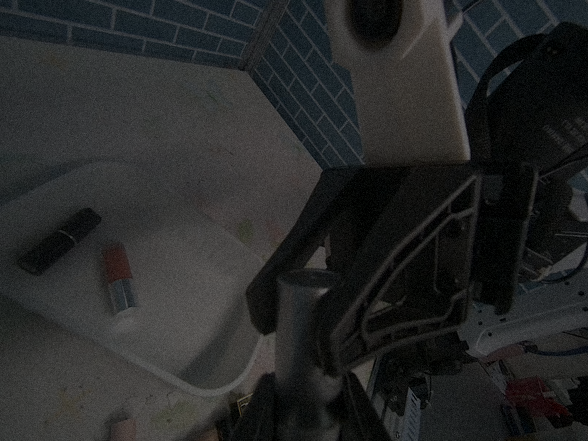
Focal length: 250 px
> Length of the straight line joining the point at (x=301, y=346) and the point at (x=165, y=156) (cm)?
42.0 cm
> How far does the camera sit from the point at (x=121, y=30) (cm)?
47.9 cm
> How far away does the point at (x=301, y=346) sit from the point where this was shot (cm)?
6.9 cm
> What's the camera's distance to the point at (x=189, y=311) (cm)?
30.6 cm
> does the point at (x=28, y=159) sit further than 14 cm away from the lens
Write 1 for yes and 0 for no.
1
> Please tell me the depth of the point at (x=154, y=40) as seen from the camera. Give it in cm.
52.9 cm
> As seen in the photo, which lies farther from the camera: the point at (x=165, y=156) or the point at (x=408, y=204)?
The point at (x=165, y=156)
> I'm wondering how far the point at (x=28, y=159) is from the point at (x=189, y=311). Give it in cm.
23.9 cm
